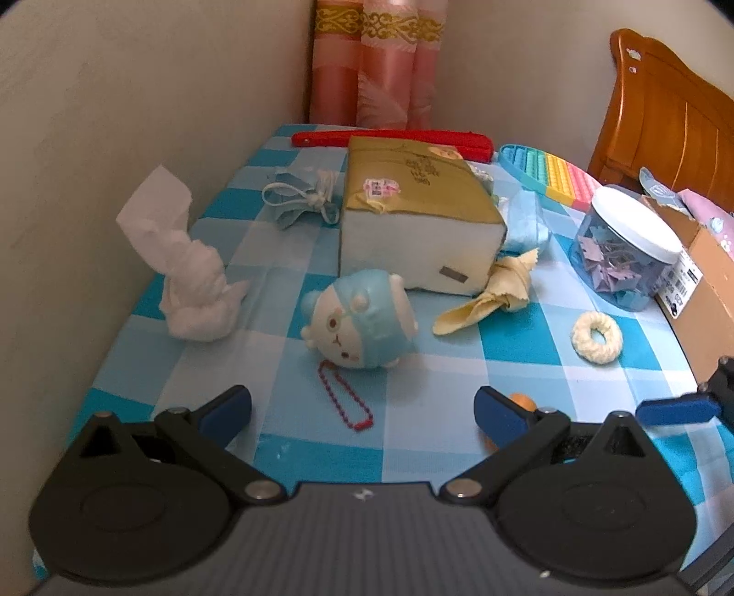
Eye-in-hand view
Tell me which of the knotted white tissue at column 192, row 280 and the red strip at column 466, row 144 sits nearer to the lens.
The knotted white tissue
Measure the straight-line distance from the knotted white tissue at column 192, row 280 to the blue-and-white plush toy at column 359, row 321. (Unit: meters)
Approximately 0.084 metres
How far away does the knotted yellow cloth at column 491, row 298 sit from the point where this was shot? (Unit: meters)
Approximately 0.192 metres
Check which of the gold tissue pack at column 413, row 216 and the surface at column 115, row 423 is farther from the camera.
The gold tissue pack at column 413, row 216
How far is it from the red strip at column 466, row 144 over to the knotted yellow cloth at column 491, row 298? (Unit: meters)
Approximately 0.327 metres
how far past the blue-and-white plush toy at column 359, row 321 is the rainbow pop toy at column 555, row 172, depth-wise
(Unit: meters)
Approximately 0.288 metres
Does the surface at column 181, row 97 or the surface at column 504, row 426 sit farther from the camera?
The surface at column 181, row 97
